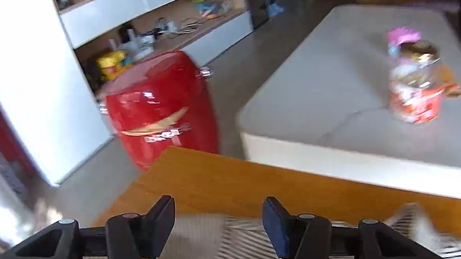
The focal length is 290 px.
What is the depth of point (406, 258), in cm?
6.1
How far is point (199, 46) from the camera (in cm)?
221.0
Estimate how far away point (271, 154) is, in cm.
61.0
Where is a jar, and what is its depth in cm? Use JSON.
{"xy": [415, 85], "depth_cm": 47.8}
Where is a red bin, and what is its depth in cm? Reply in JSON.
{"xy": [159, 105], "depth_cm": 62.9}
